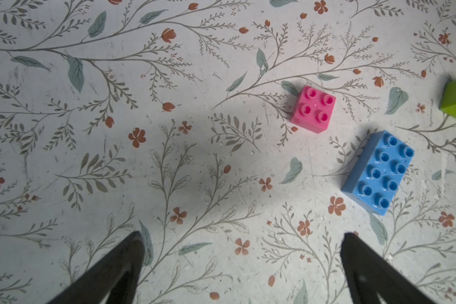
- To keep a napkin apart from the long blue plastic brick at x=377, y=174, which side of the photo, left or right, should it be placed on?
- left
- To shove the long blue plastic brick at x=377, y=174 toward the middle of the image, which side of it do you press on, right or left?
- right
- In top-left-origin pixel coordinates, is the y of the pink brick at x=314, y=104 minus the y of the long blue plastic brick at x=377, y=174 positive or negative?
- negative
